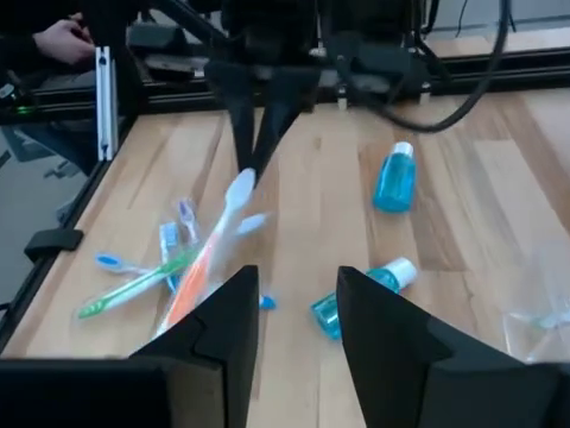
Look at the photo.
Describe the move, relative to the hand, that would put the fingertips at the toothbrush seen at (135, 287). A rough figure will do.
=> 122mm to the left, 124mm down, 201mm forward
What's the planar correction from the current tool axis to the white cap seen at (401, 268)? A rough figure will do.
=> 105mm to the right, 97mm down
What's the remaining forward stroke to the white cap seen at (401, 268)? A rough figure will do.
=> 186mm
